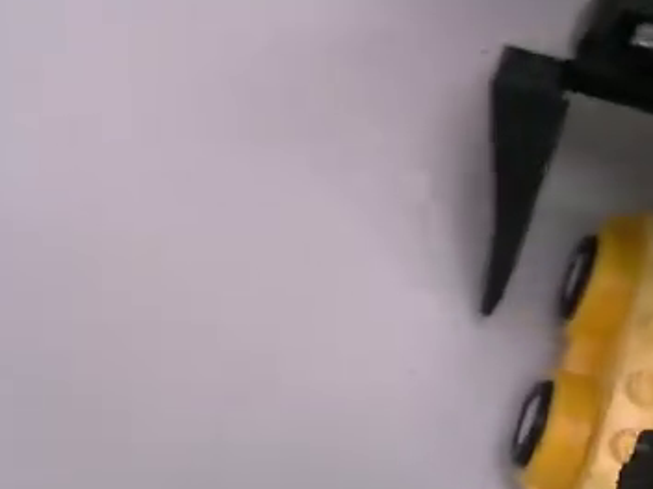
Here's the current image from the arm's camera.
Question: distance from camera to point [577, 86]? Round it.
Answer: 8in

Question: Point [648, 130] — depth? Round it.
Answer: 10in

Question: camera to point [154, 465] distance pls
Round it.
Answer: 9in

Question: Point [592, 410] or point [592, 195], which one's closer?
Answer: point [592, 410]

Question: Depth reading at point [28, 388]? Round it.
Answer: 10in

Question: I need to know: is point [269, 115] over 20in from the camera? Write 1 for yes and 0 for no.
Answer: 0

